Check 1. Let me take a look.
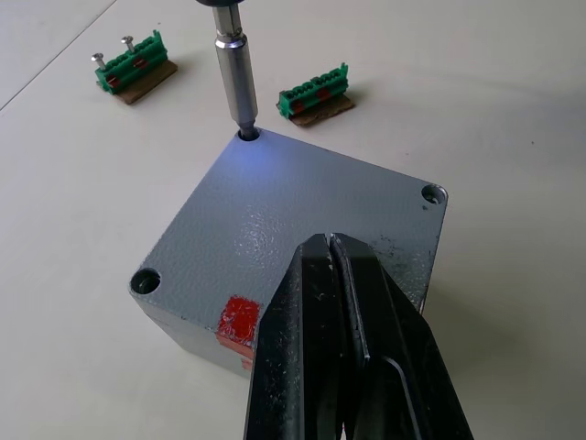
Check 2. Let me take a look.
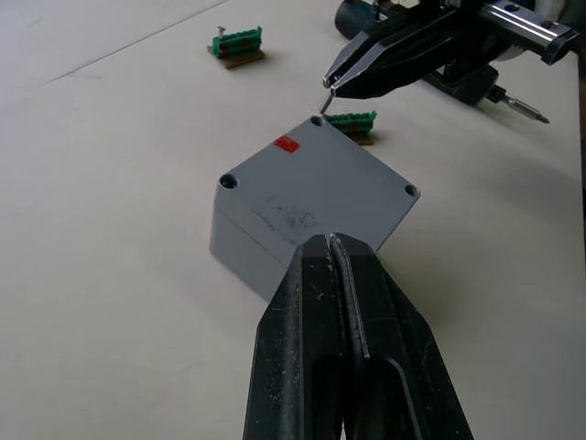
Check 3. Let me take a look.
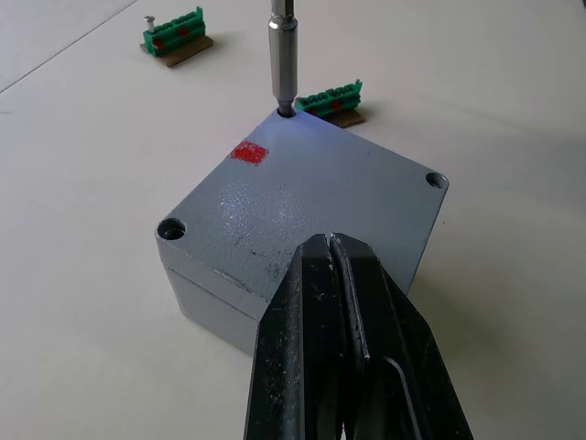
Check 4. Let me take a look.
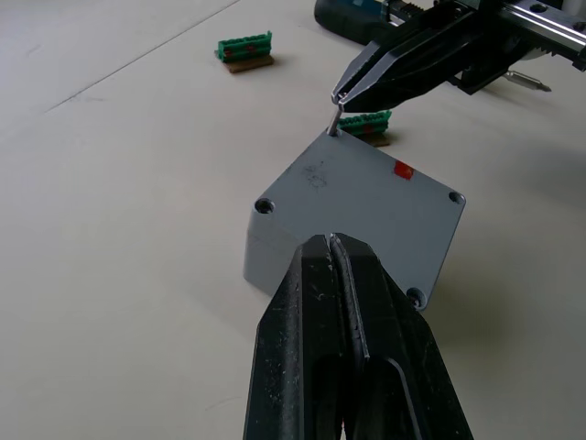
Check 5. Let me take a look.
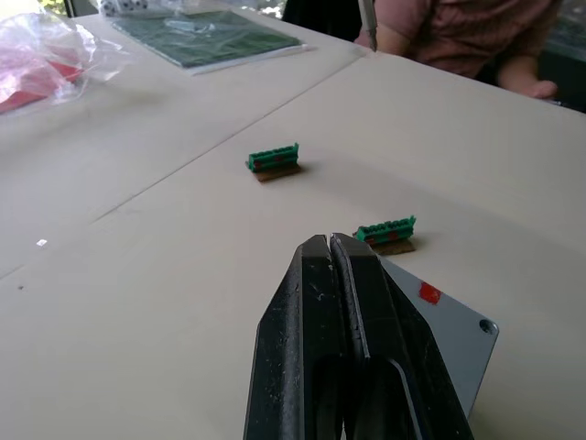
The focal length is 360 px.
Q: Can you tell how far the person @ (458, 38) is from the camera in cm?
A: 81.4cm.
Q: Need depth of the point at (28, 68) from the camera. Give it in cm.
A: 34.5cm.
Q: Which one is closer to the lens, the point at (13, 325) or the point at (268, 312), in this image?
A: The point at (268, 312).
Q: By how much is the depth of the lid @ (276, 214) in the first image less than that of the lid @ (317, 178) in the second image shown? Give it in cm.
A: 5.8cm.
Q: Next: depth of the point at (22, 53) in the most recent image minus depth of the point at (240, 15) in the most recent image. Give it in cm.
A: -28.8cm.
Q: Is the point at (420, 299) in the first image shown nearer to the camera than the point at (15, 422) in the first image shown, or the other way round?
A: The point at (420, 299) in the first image shown.
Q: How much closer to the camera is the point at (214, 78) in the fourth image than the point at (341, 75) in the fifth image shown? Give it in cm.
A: 24.3cm.
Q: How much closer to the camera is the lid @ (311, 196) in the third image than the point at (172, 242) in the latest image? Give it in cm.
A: 12.3cm.
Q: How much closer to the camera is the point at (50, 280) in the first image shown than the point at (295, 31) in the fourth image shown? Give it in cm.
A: 19.0cm.
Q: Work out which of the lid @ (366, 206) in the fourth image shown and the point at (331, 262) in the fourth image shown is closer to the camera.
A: The point at (331, 262) in the fourth image shown.
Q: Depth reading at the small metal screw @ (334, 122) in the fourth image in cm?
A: 17.2cm.
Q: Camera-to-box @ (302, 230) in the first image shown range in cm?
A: 10.7cm.
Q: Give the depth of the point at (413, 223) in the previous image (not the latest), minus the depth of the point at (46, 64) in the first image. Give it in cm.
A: -7.2cm.
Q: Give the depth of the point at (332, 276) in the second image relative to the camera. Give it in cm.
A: 7.2cm.
